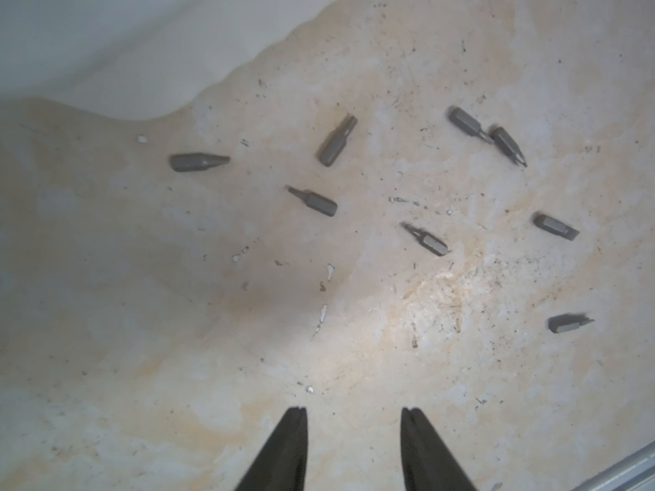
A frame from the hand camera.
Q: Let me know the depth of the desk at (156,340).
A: 0.143 metres, roughly.
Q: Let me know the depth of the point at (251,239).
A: 0.138 metres, roughly.
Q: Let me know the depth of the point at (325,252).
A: 0.141 metres, roughly.
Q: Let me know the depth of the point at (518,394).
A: 0.158 metres, roughly.
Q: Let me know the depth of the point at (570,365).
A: 0.157 metres, roughly.
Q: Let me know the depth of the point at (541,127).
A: 0.136 metres, roughly.
